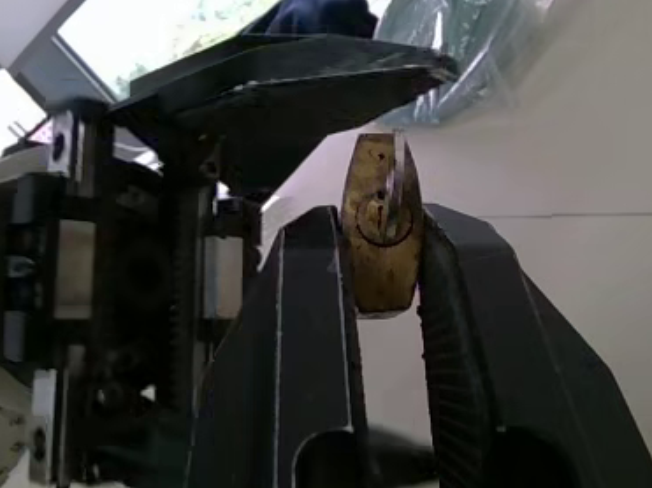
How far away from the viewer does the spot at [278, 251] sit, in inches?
3.2 in
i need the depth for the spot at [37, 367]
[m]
0.133 m
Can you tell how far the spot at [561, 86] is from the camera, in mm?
424 mm
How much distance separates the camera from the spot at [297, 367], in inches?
2.6 in
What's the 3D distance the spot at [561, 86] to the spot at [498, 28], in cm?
8.5 cm
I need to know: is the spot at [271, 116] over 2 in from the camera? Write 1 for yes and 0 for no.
1
